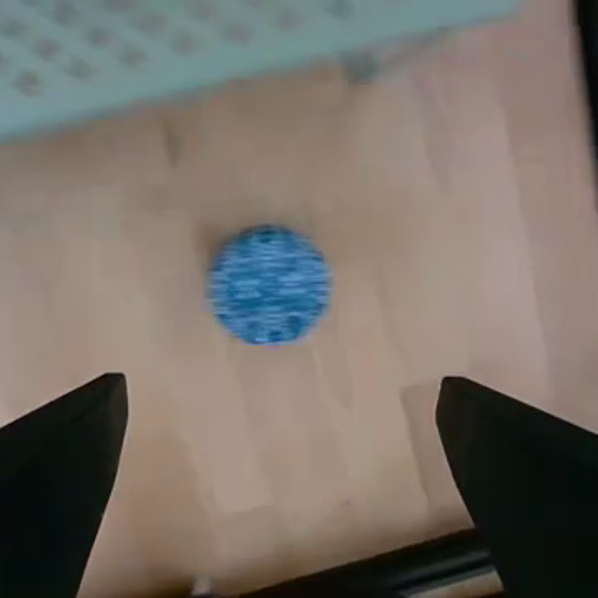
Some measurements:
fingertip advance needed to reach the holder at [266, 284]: 17 cm
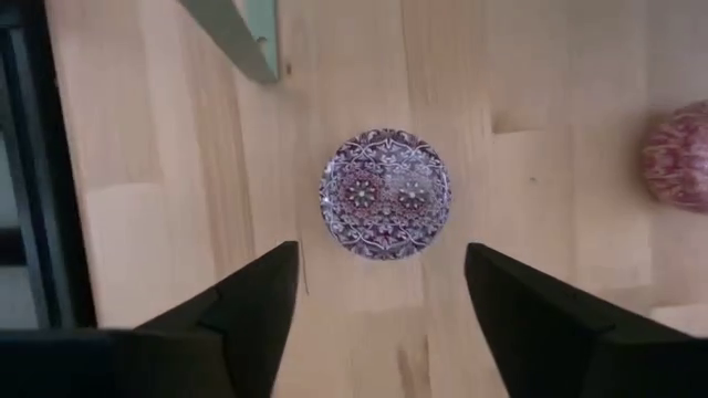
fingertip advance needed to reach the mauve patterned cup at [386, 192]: 6 cm
